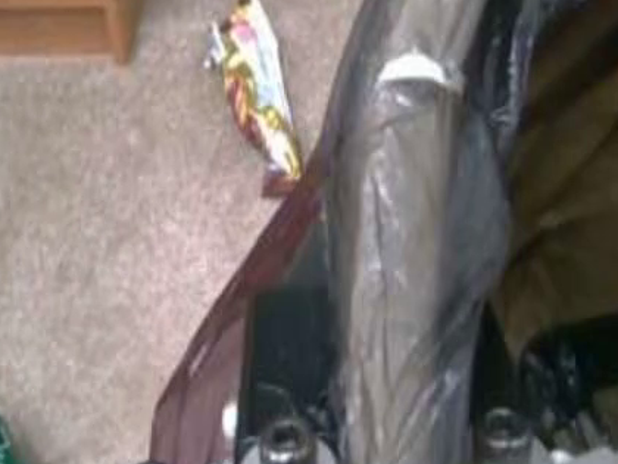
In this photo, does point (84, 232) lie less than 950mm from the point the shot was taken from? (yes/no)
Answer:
yes
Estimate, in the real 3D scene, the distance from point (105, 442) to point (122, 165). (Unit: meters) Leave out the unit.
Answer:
0.237
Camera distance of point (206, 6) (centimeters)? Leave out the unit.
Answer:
86.4
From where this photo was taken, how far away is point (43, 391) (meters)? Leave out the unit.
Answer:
0.618
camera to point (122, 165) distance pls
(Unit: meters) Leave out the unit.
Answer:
0.741
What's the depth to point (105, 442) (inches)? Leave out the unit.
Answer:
23.2
